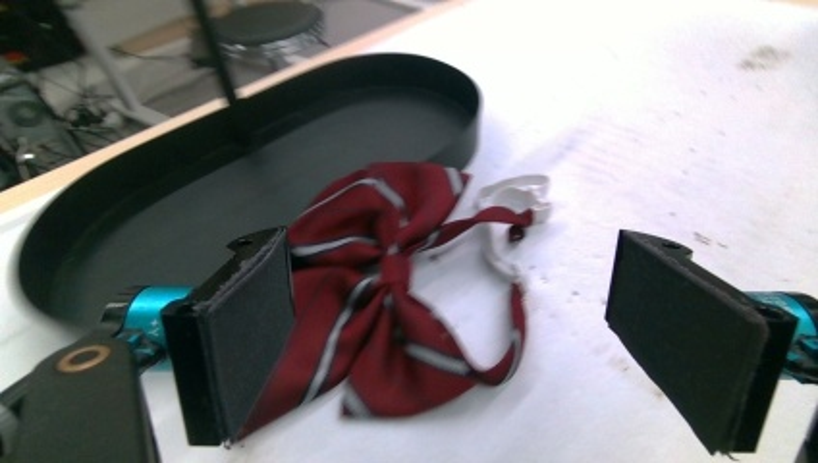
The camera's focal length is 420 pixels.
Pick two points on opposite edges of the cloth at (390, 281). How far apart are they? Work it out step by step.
Real span ~ 12.8 cm
Edge pixels: (380, 414), (400, 162)
Apparent span = sqrt((400 - 380)**2 + (414 - 162)**2) = 253 px
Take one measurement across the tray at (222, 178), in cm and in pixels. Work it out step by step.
Real span ~ 29.9 cm
Edge pixels: (20, 279), (470, 80)
Apparent span = sqrt((470 - 20)**2 + (279 - 80)**2) = 492 px
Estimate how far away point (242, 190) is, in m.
0.284
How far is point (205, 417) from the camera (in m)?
0.067
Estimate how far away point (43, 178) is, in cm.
34.4
